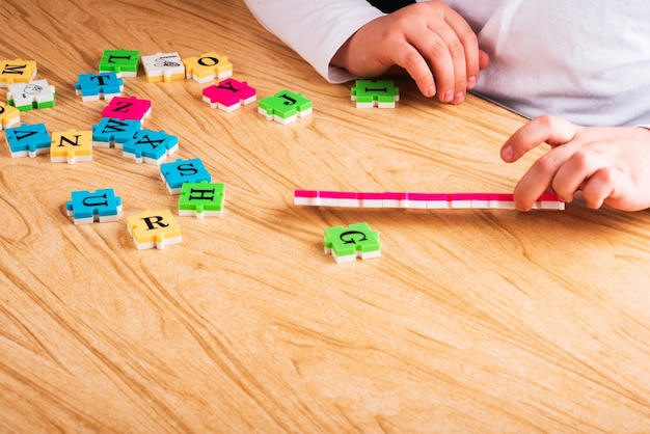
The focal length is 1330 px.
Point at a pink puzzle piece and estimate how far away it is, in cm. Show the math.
Position in the image: (228, 95)
Opposite edges: (204, 97), (254, 92)
Span in pixels = √((254 - 204)² + (97 - 92)²) = 50 px
Real span ≈ 3.3 cm
Depth = focal length · real span / span in pixels = 1330 · 3.3 / 50 = 87.8 cm
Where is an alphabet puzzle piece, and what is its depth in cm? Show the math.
Position in the image: (352, 242)
Opposite edges: (325, 242), (379, 244)
Span in pixels = √((379 - 325)² + (244 - 242)²) = 54 px
Real span ≈ 2.9 cm
Depth = focal length · real span / span in pixels = 1330 · 2.9 / 54 = 71.4 cm
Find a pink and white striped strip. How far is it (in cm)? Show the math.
Position in the image: (418, 200)
Opposite edges: (294, 198), (564, 202)
Span in pixels = √((564 - 294)² + (202 - 198)²) = 270 px
Real span ≈ 15.5 cm
Depth = focal length · real span / span in pixels = 1330 · 15.5 / 270 = 76.4 cm
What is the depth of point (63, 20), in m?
0.977
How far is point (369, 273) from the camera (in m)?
0.712
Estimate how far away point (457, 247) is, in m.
0.733
